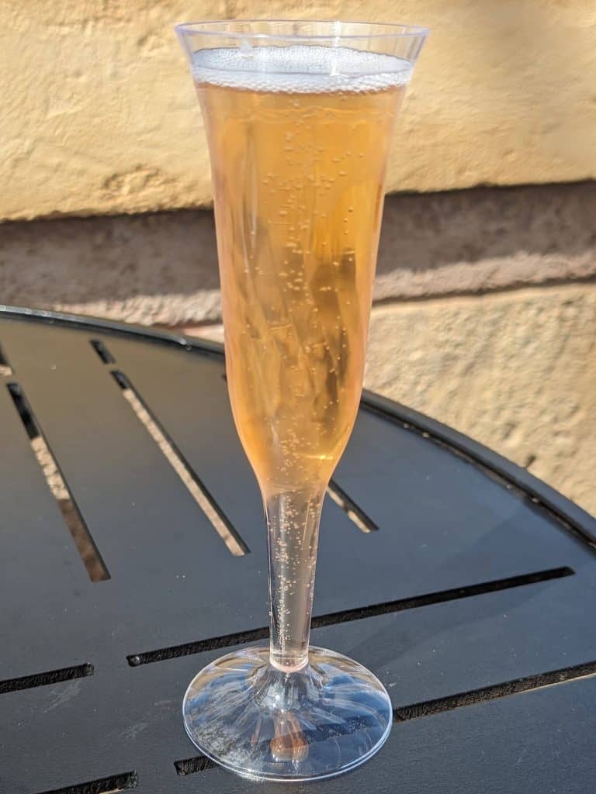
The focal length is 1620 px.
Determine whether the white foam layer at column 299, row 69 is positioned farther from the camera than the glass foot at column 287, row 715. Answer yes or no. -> no
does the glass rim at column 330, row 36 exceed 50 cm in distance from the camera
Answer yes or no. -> no
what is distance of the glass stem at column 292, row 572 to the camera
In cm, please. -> The glass stem at column 292, row 572 sits about 40.6 cm away.
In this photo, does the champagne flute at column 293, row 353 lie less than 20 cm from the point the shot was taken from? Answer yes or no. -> no
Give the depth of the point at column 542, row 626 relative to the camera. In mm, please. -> 426 mm, roughly.
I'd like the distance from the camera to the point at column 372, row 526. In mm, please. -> Roughly 472 mm.
